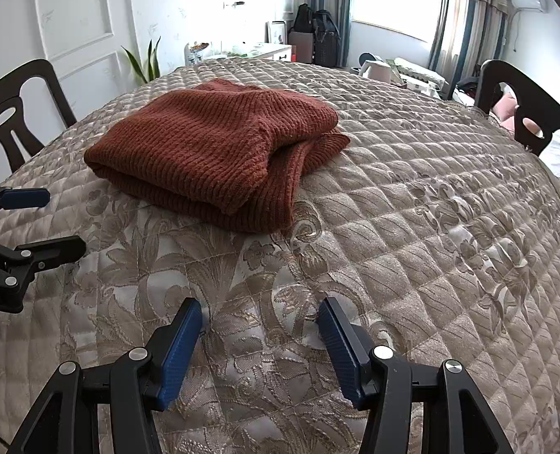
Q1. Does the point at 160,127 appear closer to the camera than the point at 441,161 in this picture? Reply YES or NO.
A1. YES

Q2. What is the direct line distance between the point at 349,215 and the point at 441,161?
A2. ~154 millimeters

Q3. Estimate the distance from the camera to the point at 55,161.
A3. ~204 millimeters

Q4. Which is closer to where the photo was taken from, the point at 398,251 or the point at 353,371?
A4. The point at 353,371

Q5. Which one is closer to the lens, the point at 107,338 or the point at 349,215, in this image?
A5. The point at 107,338

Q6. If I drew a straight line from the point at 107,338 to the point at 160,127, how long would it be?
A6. ~127 millimeters

